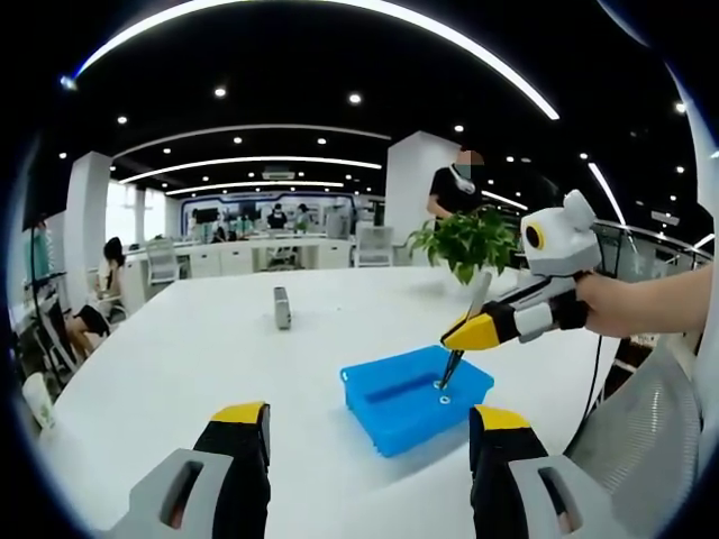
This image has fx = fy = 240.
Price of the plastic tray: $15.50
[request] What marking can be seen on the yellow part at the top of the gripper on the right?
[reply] It has a dark round spot in the middle of the yellow circle, like an eye.
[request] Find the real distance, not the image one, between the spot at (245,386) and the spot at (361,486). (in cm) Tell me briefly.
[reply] Approximately 22 centimetres.
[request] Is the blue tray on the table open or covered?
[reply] Open
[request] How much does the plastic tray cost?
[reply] The plastic tray costs $15.50.
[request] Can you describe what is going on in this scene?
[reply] A hand-held gripper with yellow tips is holding a thin pointed tool over a tray on a white table. A leafy green plant stands near the far side of the table. Behind it is an open office with desks, chairs and several people under bright ceiling lights.
